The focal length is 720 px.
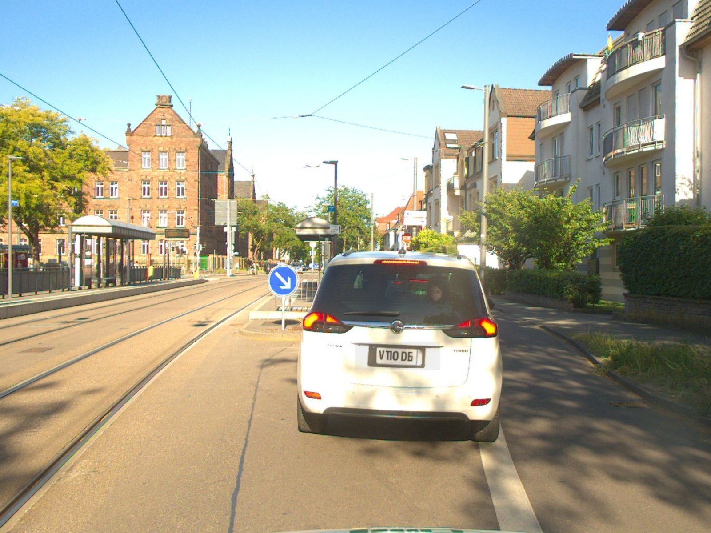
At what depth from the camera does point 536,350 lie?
537 inches

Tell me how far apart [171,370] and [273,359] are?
170 cm

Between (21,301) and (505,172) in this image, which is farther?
(505,172)

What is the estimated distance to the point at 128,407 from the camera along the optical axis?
787cm

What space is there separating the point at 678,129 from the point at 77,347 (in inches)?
822

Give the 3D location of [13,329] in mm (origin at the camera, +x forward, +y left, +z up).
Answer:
(16697, 7873, -1388)

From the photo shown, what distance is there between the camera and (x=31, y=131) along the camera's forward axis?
2220 inches

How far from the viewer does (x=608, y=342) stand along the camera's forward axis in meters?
13.1

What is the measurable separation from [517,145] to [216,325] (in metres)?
36.4

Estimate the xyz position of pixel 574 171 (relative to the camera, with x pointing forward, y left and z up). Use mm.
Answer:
(34720, -10679, 4416)

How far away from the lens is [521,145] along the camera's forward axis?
163 ft

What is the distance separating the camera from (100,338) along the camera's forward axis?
48.0ft

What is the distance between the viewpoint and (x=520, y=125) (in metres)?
49.8

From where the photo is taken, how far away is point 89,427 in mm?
6784

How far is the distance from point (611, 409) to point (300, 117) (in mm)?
15155

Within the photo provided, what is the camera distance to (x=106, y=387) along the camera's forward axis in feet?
29.2

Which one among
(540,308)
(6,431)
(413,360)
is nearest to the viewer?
(413,360)

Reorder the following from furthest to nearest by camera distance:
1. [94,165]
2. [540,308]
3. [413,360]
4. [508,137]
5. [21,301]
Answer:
[94,165]
[508,137]
[540,308]
[21,301]
[413,360]

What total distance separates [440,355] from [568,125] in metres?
32.2

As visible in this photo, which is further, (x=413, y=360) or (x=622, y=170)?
(x=622, y=170)

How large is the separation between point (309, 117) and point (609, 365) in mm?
12885

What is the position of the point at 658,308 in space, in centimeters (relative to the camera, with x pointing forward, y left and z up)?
(1743, -742, -98)
